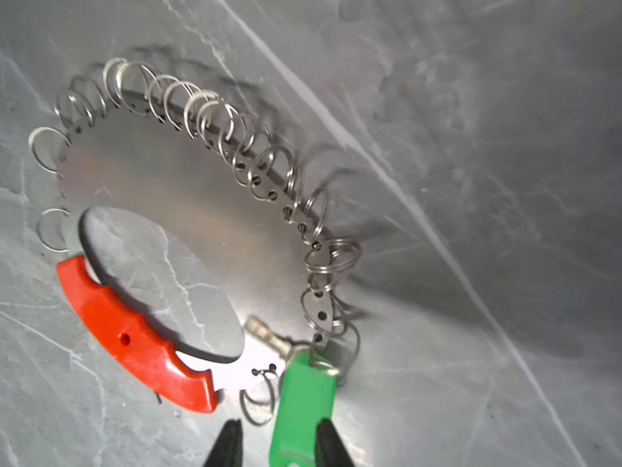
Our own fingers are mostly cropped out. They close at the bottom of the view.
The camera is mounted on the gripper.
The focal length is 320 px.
Input: What's the forward offset of the green-headed key @ (303, 411) from the fingertips along the tool axis?
a) 29 mm
b) 16 mm
Output: a
Input: Please report the left/right offset of the green-headed key @ (303, 411) from the gripper. Answer in millimetres.
Output: Right: 13 mm.
